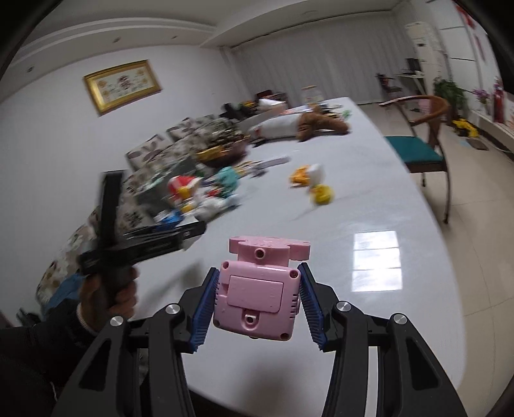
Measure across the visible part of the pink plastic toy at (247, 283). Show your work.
True span: about 4.3 cm
Endpoints: (218, 278), (298, 293)
Span in pixels = sqrt((298 - 218)^2 + (293 - 278)^2) = 81 px
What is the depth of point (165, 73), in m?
1.937
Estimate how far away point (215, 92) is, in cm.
294.0
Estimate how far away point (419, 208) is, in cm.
21.4
